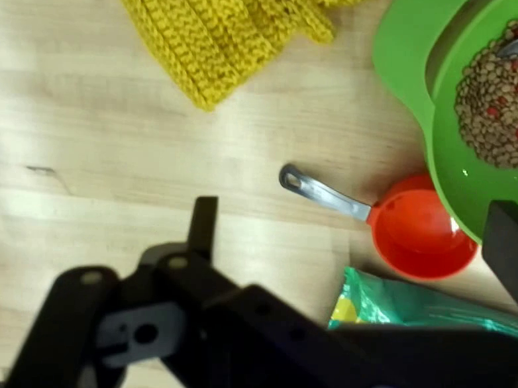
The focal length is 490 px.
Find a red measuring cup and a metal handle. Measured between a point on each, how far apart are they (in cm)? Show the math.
Red measuring cup: pixel (422, 244), depth ~ 37.5 cm
Metal handle: pixel (295, 181), depth ~ 38.4 cm
Difference in the image plane ~ 10.8 cm
Depth difference = 38.4 - 37.5 = 0.9 cm
Distance = sqrt(difference in the image plane**2 + depth difference**2) = sqrt(10.8**2 + 0.9**2) = 10.8 cm
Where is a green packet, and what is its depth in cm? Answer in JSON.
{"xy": [378, 300], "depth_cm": 37.2}
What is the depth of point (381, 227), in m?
0.37
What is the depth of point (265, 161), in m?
0.38
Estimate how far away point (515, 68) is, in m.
0.32
